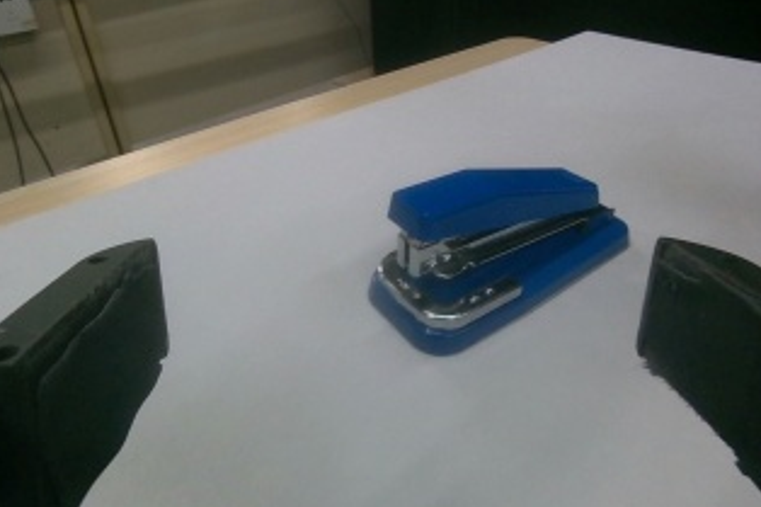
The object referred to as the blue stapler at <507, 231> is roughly 11.5 centimeters long.
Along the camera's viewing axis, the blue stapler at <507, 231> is 24.0 centimeters out.
